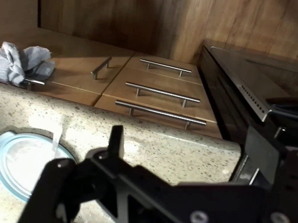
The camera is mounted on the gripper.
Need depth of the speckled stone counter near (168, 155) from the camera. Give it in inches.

~17.3 in

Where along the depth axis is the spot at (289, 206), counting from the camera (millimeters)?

~75 mm

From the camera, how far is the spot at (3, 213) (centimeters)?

~56.1 cm

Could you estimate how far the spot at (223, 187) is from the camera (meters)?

~0.096 m

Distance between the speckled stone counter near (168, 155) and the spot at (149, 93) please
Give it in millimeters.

~255 mm

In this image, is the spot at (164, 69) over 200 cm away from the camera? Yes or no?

no

